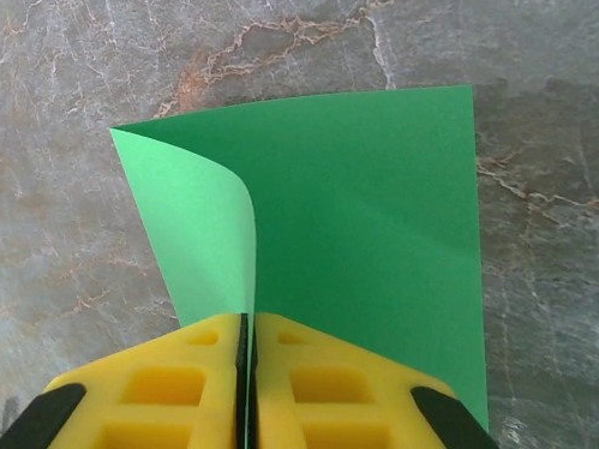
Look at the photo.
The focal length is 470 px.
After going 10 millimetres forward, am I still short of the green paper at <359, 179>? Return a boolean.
true
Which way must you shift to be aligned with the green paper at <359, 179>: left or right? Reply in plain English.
I'd say right.
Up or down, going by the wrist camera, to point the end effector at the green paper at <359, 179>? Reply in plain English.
The gripper should go up.
